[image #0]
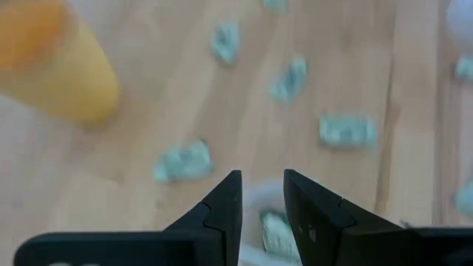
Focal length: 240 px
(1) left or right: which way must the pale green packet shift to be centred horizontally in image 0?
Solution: Left.
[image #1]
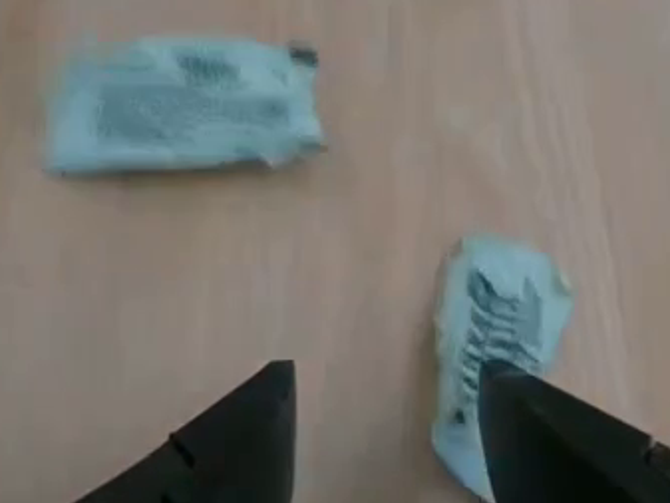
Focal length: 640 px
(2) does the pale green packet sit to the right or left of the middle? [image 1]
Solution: Left.
